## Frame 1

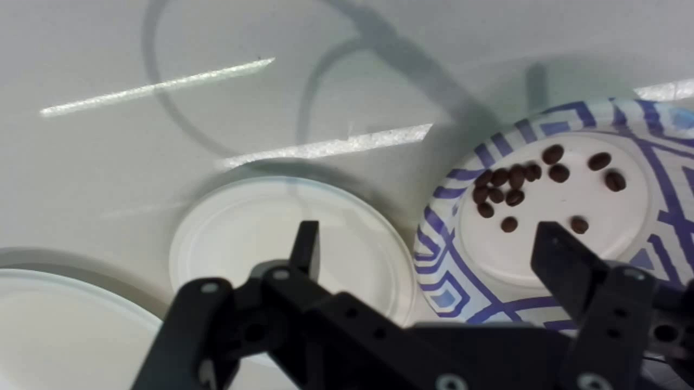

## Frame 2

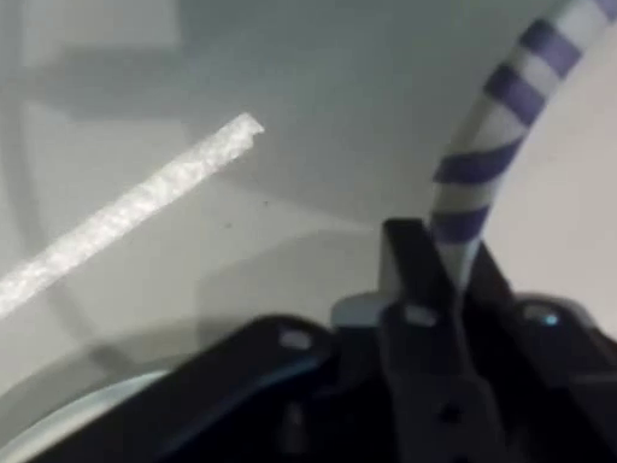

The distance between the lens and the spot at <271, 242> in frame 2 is 21.1 centimeters.
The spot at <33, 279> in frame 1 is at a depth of 25.4 centimeters.
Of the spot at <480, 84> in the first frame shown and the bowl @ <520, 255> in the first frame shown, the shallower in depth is the spot at <480, 84> in the first frame shown.
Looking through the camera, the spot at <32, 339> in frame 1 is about 30.2 centimeters away.
